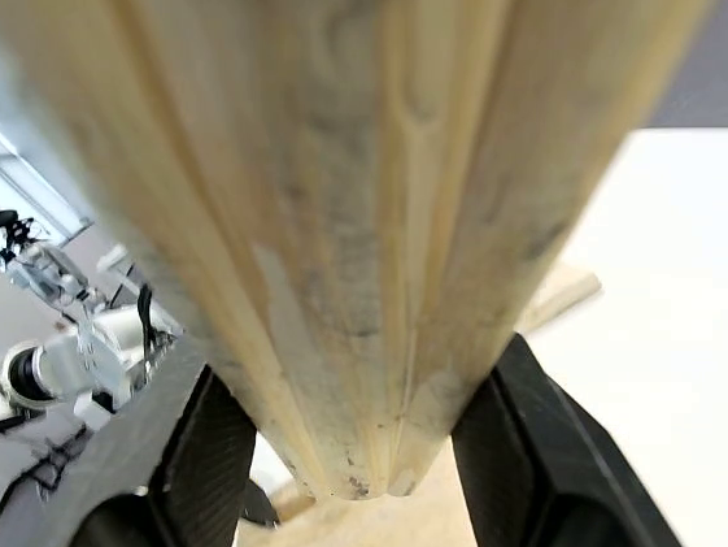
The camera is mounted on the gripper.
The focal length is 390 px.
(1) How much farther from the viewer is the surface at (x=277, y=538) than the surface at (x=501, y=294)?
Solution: 23.7 cm.
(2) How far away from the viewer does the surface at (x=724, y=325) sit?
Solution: 24.8 cm.
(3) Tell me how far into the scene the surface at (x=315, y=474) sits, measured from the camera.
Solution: 9.5 cm.
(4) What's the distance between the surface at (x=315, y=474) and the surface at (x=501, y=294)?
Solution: 7.0 cm.
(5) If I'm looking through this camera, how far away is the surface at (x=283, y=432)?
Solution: 7.4 cm.
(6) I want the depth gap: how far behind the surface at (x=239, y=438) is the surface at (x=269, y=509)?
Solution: 22.4 cm.
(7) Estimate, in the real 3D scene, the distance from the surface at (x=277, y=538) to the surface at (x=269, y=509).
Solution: 2.0 cm.
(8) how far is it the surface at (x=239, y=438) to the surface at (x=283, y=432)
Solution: 0.8 cm.
